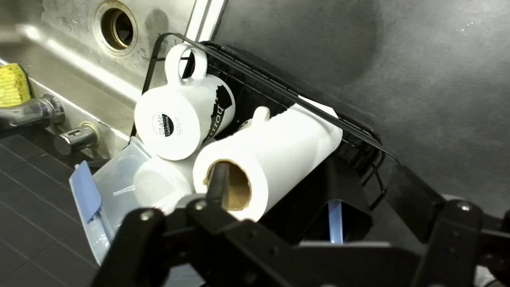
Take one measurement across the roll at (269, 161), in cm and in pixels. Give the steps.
Physical span ≈ 6.1 cm
Opposite edges: (241, 130), (293, 187)
Span in the image = √((293 − 241)² + (187 − 130)²) = 77 px
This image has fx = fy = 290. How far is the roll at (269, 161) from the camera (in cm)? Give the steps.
Depth = focal length × physical span ÷ span in the image = 290 × 6.1 ÷ 77 = 23.0 cm
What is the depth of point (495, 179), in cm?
38.4
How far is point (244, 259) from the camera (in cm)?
8.5
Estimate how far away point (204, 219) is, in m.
0.104
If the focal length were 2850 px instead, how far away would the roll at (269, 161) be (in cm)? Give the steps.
Depth = focal length × physical span ÷ span in the image = 2850 × 6.1 ÷ 77 = 225.8 cm
